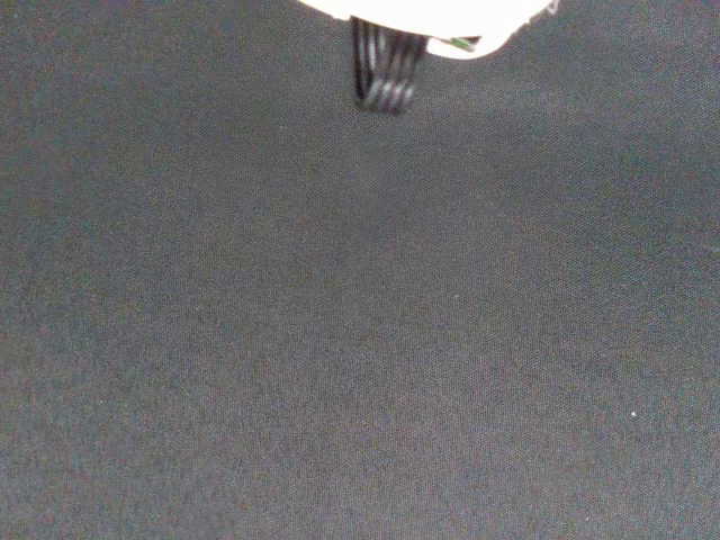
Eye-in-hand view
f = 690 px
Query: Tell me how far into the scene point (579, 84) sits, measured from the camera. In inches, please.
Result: ~8.8 in
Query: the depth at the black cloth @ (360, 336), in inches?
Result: ~9.1 in
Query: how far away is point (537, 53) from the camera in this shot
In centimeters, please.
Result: ~22.2 cm
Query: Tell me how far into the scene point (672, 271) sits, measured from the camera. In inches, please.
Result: ~8.9 in
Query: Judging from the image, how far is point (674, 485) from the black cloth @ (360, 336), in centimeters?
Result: ~11.8 cm
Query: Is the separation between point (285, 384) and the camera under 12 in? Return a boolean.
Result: true
